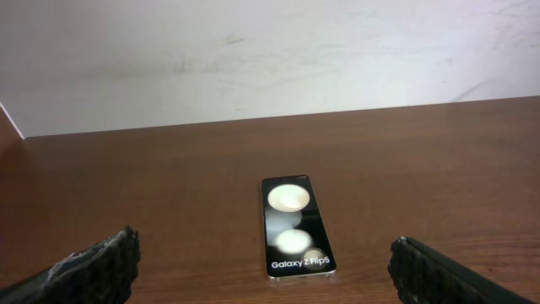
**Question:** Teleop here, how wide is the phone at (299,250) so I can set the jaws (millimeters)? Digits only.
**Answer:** 69

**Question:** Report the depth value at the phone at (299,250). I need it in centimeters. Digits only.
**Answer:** 29.6

